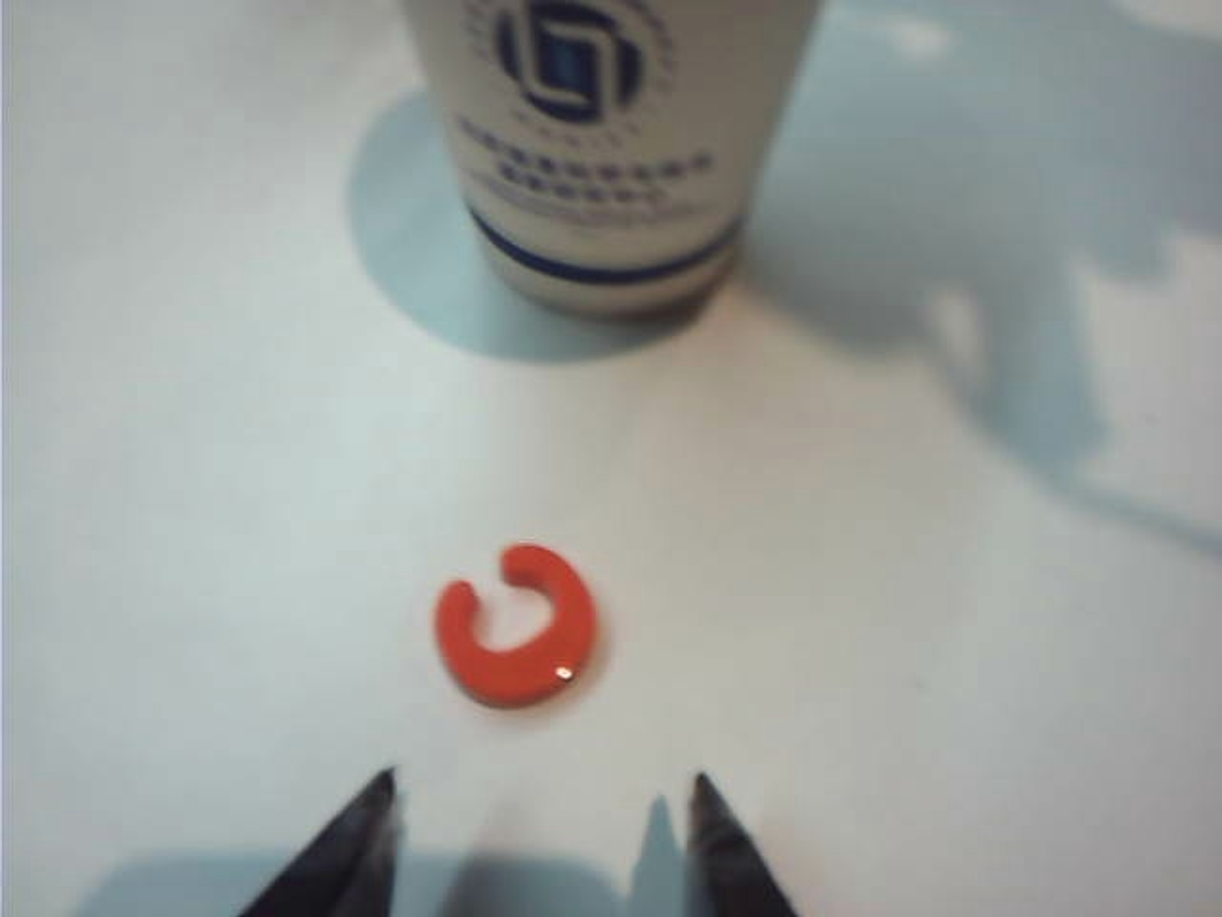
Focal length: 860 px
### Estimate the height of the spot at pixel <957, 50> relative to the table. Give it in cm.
It's 0.0 cm up.

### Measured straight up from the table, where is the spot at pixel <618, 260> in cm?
It's 2.0 cm up.

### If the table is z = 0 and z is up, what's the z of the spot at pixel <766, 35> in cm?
Its height is 6.1 cm.

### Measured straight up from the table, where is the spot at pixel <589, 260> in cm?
It's 2.0 cm up.

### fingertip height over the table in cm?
I'd estimate 2.8 cm.

